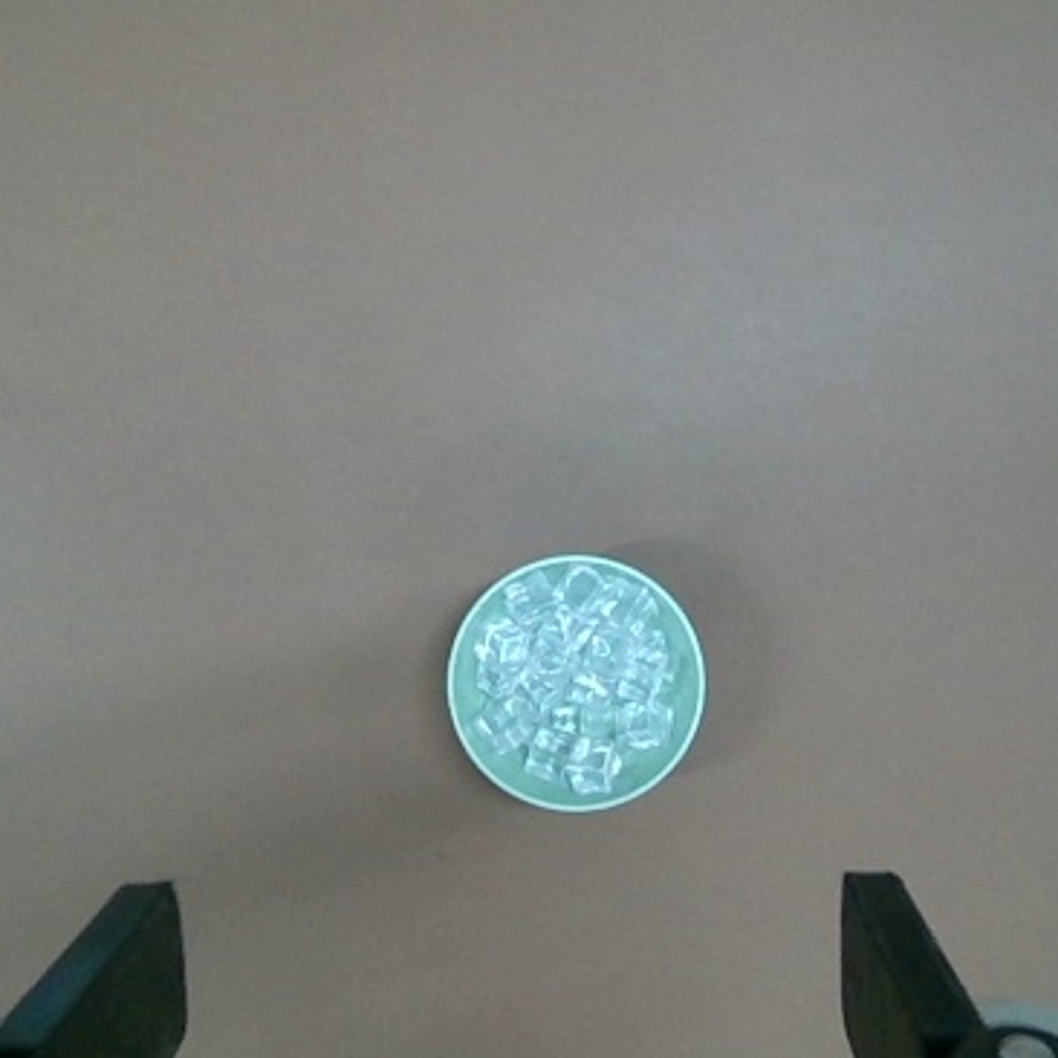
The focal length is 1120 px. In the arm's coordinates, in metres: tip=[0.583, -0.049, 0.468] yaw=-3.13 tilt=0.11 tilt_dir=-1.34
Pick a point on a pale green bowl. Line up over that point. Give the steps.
Pale green bowl: at (648, 767)
Where the gripper would land: (580, 596)
Error right in the picture ≈ 0.036 m
Error up in the picture ≈ -0.090 m
Picture right, in the arm's axes = (cos(yaw), sin(yaw)) = (cos(-3.13), sin(-3.13)) = (-1.000, -0.012)
Picture up, in the arm's axes = (-sin(yaw), cos(yaw)) = (0.012, -1.000)
Move = error right * picture right + error up * picture up = 0.036 * (-1.000, -0.012) + (-0.090) * (0.012, -1.000) = (-0.037, 0.090) m
New position = tip + move = (0.583, -0.049) + (-0.037, 0.090) = (0.546, 0.041) m
Distance to move = sqrt((-0.037)^2 + 0.090^2) = 0.097 m
Lined up before the move (within 0.02 m)? 0.097 >= 0.02, so no
